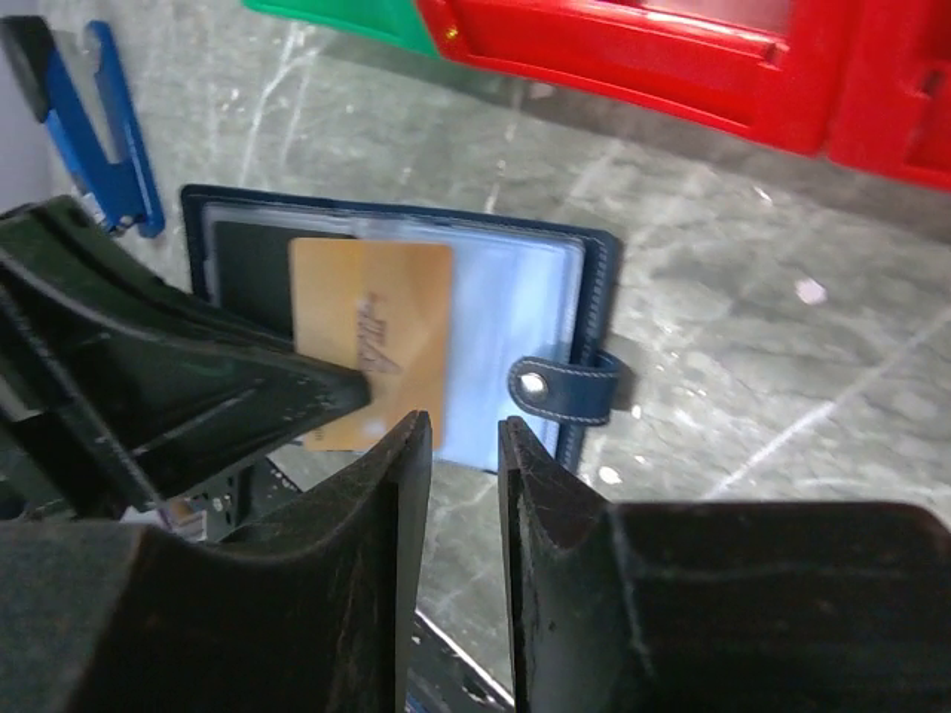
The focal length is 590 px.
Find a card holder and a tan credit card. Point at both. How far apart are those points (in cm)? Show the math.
Card holder: pixel (559, 385), depth ≈ 19.8 cm
Tan credit card: pixel (372, 300), depth ≈ 21.1 cm
Offset in the image plane ≈ 7.2 cm
Depth offset = 21.1 − 19.8 = 1.3 cm
Distance = √(offset in the image plane² + depth offset²) = √(7.2² + 1.3²) = 7.3 cm
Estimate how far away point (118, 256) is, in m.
0.198
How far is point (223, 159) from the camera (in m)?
0.344
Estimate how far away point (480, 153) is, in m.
0.227
